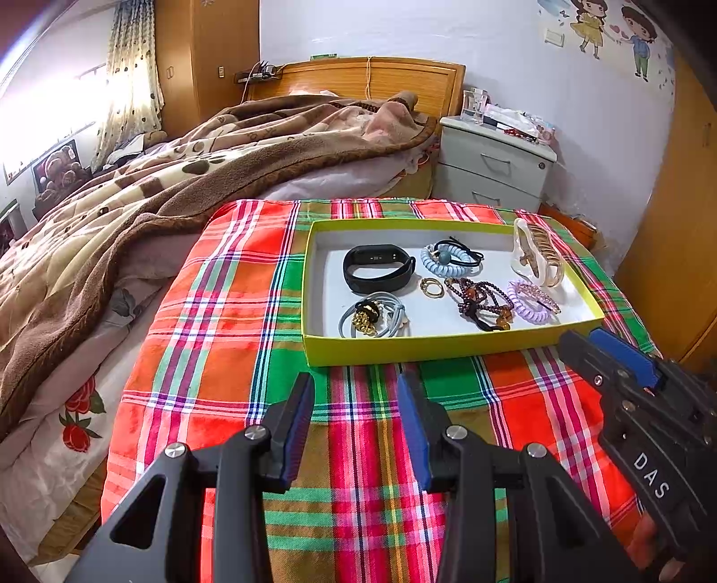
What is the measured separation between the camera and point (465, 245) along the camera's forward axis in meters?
0.296

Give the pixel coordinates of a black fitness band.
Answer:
(377,269)

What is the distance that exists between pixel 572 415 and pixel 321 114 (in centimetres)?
118.8

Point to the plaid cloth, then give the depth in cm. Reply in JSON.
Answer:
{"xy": [224, 341], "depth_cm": 20.1}

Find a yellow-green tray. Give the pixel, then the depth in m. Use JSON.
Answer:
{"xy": [448, 352], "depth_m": 0.187}

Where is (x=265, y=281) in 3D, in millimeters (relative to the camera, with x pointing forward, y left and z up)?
(252, 84, 26)

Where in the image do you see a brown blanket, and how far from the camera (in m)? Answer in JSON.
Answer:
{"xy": [135, 193], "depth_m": 0.534}

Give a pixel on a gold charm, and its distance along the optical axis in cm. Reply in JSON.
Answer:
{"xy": [372, 316], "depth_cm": 20.9}

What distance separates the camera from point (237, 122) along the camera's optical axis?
3.153ft

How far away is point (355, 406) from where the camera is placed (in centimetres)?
17.1

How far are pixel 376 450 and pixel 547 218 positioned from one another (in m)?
0.477

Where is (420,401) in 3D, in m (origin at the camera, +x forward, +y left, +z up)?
(0.095, -0.024, -0.034)

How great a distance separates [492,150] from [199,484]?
982 millimetres

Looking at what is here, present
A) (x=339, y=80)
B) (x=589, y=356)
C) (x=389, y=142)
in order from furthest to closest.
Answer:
1. (x=339, y=80)
2. (x=389, y=142)
3. (x=589, y=356)

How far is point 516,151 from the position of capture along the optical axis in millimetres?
656

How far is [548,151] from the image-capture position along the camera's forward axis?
0.611 metres

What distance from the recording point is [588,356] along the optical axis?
0.327 ft

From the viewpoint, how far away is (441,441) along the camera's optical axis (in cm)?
7.5

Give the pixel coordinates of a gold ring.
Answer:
[431, 287]

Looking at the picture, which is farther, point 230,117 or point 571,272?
point 230,117

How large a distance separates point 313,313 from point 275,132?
0.929 m

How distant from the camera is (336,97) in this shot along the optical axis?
104.7 centimetres

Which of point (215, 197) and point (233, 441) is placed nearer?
point (233, 441)
